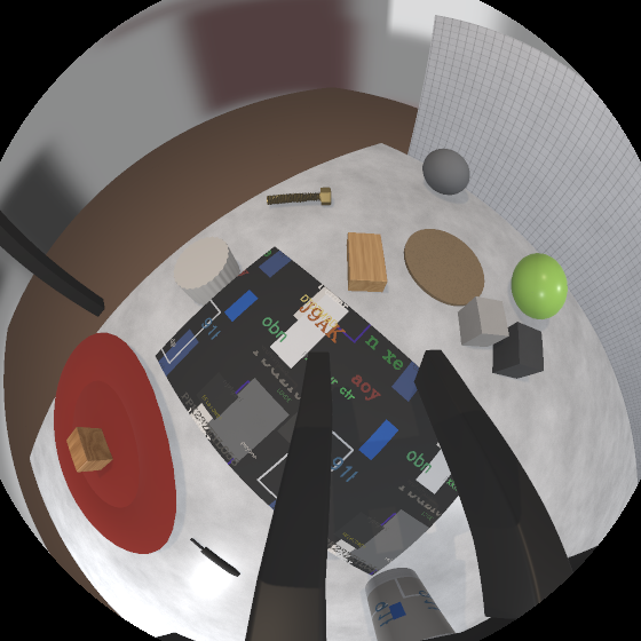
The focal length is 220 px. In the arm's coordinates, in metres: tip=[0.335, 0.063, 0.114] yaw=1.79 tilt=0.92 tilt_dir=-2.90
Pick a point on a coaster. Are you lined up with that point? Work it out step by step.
Coaster: pixel (443, 267)
Going straight down, the gripper lands at: (360, 381)
Offset right in the picture ~ 0.095 m
Offset up in the picture ~ 0.105 m
Picture right, in the arm's axes = (cos(yaw), sin(yaw)) = (cos(1.79), sin(1.79)) = (-0.217, 0.976)
Picture up, in the arm's axes = (-sin(yaw), cos(yaw)) = (-0.976, -0.217)
Move = offset right * picture right + offset up * picture up = 0.095 * (-0.217, 0.976) + 0.105 * (-0.976, -0.217) = (-0.123, 0.070) m
Goal = tip + move = (0.335, 0.063) + (-0.123, 0.070) = (0.212, 0.133) m
Length of the move = sqrt((-0.123)**2 + 0.070**2) = 0.142 m
Lined up (within 0.02 m)? 0.142 >= 0.02, so no
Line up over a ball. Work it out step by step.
Ball: pixel (539, 286)
Going straight down, the gripper lands at: (360, 381)
Offset right in the picture ~ 0.174 m
Offset up in the picture ~ 0.062 m
Picture right, in the arm's axes = (cos(yaw), sin(yaw)) = (cos(1.79), sin(1.79)) = (-0.217, 0.976)
Picture up, in the arm's axes = (-sin(yaw), cos(yaw)) = (-0.976, -0.217)
Move = offset right * picture right + offset up * picture up = 0.174 * (-0.217, 0.976) + 0.062 * (-0.976, -0.217) = (-0.098, 0.156) m
Goal = tip + move = (0.335, 0.063) + (-0.098, 0.156) = (0.237, 0.219) m
Length of the move = sqrt((-0.098)**2 + 0.156**2) = 0.184 m
Lined up already (within 0.02 m)? 0.184 >= 0.02, so no
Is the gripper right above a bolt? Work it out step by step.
Bolt: pixel (301, 197)
Going straight down, the gripper lands at: (360, 381)
Offset right in the picture ~ -0.046 m
Offset up in the picture ~ 0.194 m
Picture right, in the arm's axes = (cos(yaw), sin(yaw)) = (cos(1.79), sin(1.79)) = (-0.217, 0.976)
Picture up, in the arm's axes = (-sin(yaw), cos(yaw)) = (-0.976, -0.217)
Move = offset right * picture right + offset up * picture up = -0.046 * (-0.217, 0.976) + 0.194 * (-0.976, -0.217) = (-0.179, -0.087) m
Goal = tip + move = (0.335, 0.063) + (-0.179, -0.087) = (0.156, -0.024) m
Length of the move = sqrt((-0.179)**2 + (-0.087)**2) = 0.199 m
Lined up (within 0.02 m)? 0.199 >= 0.02, so no
